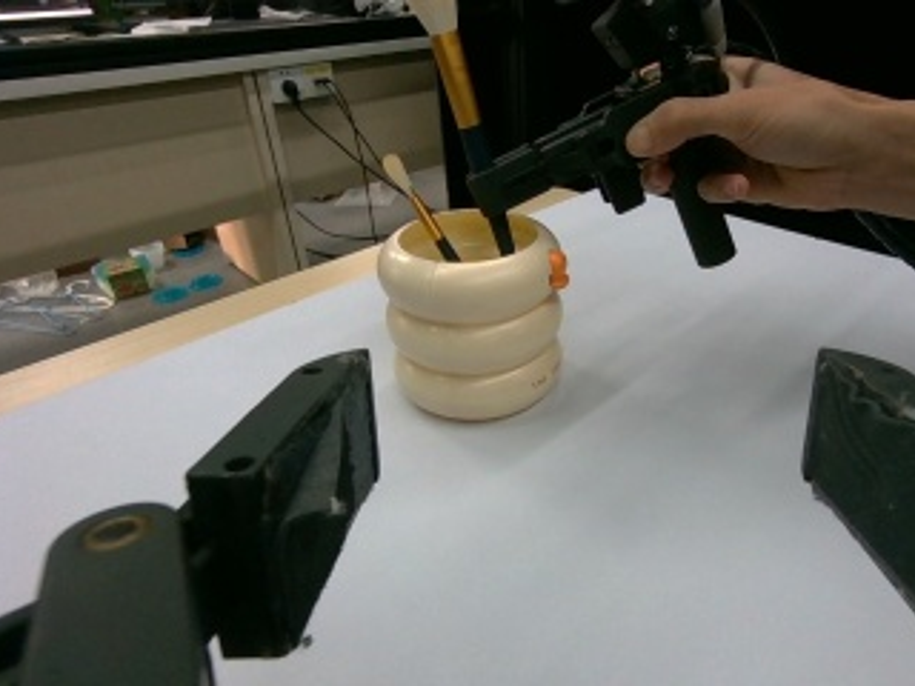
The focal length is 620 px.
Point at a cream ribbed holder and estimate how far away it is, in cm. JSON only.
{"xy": [473, 307], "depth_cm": 31.6}
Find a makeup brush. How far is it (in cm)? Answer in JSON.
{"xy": [393, 164], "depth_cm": 35.5}
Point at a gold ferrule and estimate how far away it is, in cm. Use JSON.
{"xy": [447, 50], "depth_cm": 31.0}
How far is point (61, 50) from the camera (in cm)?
116.1
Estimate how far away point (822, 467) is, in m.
0.096
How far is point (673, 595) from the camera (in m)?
0.263
